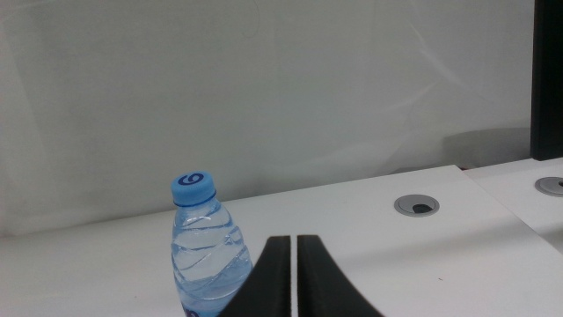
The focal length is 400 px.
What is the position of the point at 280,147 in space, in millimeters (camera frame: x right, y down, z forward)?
(7, -20, 611)

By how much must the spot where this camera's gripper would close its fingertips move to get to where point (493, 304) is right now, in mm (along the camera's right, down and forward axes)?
(186, 95, 236)

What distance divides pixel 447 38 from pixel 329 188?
282 mm

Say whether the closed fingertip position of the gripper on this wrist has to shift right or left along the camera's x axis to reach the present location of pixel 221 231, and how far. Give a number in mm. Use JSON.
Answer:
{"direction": "left", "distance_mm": 48}

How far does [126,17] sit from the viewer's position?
0.505m

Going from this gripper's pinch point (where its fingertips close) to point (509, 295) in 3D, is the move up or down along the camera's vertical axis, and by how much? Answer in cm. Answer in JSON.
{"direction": "down", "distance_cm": 9.0}

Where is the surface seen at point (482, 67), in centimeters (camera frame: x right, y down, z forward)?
(31.8, -14.3, 61.4)

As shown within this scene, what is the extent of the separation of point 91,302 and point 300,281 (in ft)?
1.374

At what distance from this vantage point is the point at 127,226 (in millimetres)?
593

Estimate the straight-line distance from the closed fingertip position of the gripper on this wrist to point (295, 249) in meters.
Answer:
0.253

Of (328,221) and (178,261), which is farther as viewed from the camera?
(328,221)

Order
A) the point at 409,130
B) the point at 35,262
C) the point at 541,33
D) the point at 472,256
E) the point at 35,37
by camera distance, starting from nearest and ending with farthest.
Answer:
the point at 541,33 < the point at 472,256 < the point at 35,37 < the point at 35,262 < the point at 409,130

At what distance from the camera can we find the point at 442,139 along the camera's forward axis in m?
0.652

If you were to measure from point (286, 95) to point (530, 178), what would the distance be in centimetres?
37.3

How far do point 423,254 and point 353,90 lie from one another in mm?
266

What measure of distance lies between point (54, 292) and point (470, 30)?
0.656m

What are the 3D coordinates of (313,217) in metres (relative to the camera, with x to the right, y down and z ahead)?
(0.051, 0.078, 0.542)

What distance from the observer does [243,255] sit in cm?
31.5

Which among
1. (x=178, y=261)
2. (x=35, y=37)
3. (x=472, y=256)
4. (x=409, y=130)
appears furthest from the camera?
(x=409, y=130)

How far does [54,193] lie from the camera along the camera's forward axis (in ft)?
1.919

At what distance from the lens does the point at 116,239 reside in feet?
1.848

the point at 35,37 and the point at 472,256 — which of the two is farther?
the point at 35,37

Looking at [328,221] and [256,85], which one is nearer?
[328,221]

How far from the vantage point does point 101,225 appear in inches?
23.85

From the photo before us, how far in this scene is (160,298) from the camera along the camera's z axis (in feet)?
1.411

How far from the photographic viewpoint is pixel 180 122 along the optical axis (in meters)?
0.571

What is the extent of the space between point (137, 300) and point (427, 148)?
1.598ft
